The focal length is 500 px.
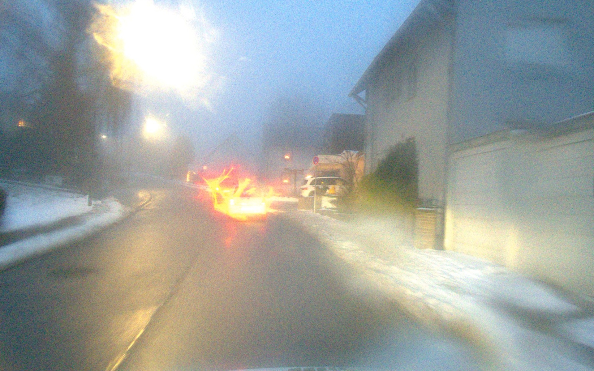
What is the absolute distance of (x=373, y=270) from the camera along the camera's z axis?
850 centimetres

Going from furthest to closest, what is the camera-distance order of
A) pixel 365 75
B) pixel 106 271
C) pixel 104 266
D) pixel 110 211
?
pixel 365 75
pixel 110 211
pixel 104 266
pixel 106 271

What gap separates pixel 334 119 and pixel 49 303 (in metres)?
27.9

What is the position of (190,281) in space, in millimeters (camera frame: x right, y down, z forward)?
(-1731, 1466, 7774)

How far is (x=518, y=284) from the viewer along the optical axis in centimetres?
748

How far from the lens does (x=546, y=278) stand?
7.83 m

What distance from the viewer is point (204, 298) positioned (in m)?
6.95

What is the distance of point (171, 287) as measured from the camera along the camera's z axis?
24.3 ft

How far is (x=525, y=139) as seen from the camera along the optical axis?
8487 millimetres

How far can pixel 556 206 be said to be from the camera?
7639 mm

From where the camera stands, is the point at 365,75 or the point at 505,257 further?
the point at 365,75

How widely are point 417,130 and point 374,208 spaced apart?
3480 millimetres

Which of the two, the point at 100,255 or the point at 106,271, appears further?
the point at 100,255

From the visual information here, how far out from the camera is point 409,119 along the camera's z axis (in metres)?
18.8

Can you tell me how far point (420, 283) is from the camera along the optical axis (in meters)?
7.73

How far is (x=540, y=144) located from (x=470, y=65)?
672 cm

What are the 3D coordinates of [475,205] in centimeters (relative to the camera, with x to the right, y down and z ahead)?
(361, 45, 1036)

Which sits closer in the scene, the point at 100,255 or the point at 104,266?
the point at 104,266

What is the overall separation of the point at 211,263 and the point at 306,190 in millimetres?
20848

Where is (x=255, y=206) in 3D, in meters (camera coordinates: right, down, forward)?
(-1.83, 0.88, 19.79)

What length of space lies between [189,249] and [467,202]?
6234mm

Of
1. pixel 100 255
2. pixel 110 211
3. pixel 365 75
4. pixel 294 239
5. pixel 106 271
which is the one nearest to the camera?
pixel 106 271

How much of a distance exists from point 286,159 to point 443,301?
53.3m
